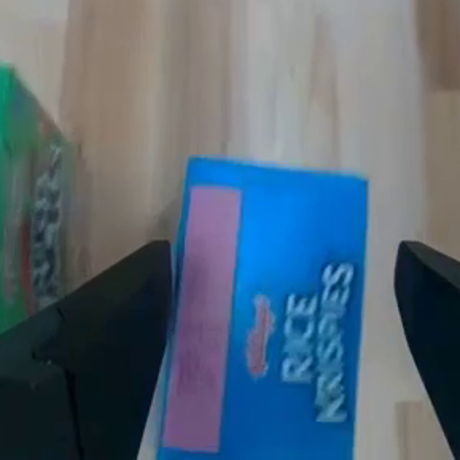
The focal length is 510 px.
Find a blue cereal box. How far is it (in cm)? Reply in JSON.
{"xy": [272, 226], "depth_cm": 11.2}
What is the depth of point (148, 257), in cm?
9.5
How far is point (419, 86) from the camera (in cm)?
26.1
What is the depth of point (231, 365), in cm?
10.6
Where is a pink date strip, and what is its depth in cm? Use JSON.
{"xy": [191, 435], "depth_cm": 10.4}
